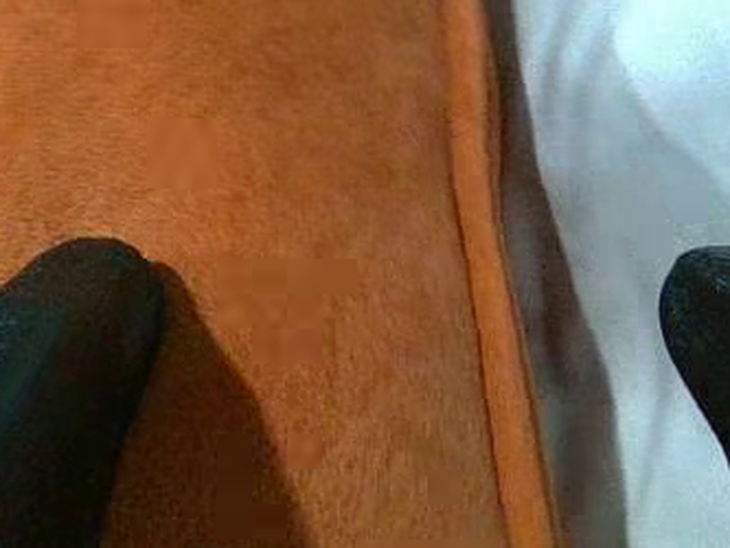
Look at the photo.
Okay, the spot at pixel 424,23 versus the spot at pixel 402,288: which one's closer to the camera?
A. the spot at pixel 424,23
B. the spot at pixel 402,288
B
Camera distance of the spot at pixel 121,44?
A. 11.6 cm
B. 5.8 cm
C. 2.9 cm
A
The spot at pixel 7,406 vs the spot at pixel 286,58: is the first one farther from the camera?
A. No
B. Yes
A
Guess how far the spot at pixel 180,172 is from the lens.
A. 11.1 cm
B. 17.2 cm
A
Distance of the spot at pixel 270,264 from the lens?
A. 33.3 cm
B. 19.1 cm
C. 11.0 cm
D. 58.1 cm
C
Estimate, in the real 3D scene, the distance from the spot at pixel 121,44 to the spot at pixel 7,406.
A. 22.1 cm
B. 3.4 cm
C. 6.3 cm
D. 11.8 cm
C
